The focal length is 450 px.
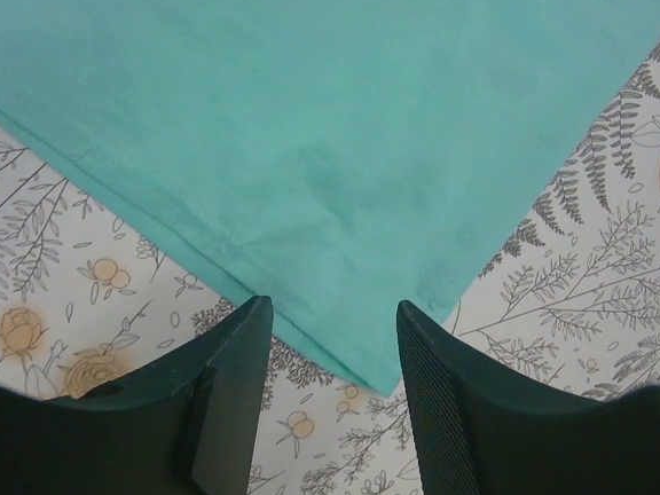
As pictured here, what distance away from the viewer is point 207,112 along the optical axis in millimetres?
199

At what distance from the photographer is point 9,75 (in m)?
0.184

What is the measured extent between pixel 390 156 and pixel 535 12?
4.07 inches

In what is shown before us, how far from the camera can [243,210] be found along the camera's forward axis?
20.6 cm

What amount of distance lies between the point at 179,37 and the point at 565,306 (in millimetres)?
235

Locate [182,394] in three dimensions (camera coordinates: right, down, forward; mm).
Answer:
(-23, 24, 71)

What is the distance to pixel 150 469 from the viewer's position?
58 millimetres

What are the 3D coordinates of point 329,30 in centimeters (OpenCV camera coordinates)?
(0.0, -9.8, 20.4)

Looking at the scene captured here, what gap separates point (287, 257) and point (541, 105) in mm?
150

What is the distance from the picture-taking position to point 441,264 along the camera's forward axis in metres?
0.227

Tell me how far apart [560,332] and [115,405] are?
0.798ft

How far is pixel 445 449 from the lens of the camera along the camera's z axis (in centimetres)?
8.1

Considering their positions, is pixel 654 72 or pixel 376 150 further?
pixel 654 72

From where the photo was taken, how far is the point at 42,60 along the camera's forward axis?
185mm

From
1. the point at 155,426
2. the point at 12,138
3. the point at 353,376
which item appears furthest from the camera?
the point at 353,376

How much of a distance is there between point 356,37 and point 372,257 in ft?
0.337

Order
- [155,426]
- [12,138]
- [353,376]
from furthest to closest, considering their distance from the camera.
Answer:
[353,376] > [12,138] > [155,426]

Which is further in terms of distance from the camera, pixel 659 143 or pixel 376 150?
pixel 659 143

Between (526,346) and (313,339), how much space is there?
4.64 inches

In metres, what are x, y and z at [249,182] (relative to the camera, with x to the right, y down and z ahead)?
(-0.037, -0.029, 0.206)

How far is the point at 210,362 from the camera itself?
90 mm

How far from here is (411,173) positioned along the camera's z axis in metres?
0.219

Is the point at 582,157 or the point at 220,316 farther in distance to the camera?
the point at 582,157
